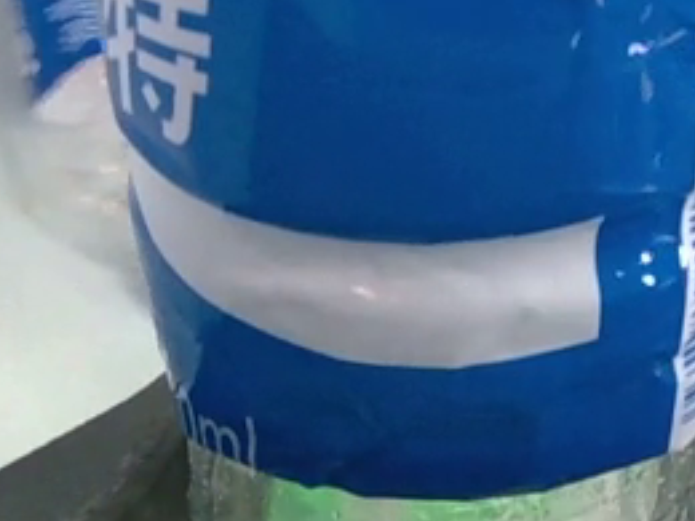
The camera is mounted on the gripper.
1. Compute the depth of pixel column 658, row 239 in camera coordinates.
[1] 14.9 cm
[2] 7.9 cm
[2]
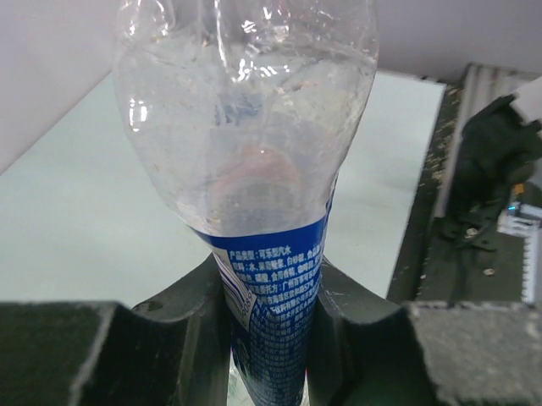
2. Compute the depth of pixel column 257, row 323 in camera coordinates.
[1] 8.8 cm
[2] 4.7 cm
[1]
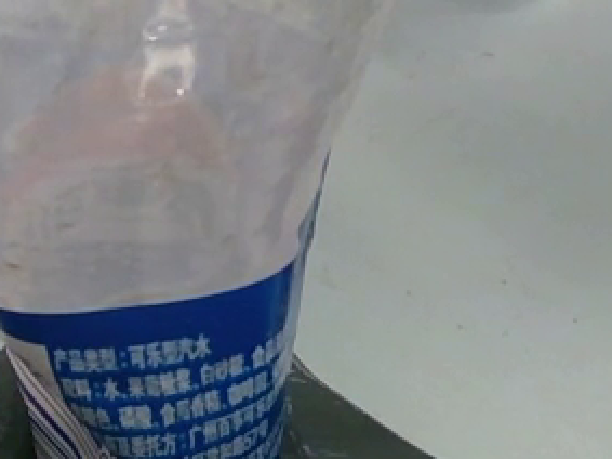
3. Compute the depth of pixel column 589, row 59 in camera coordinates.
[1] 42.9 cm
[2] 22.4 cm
[1]
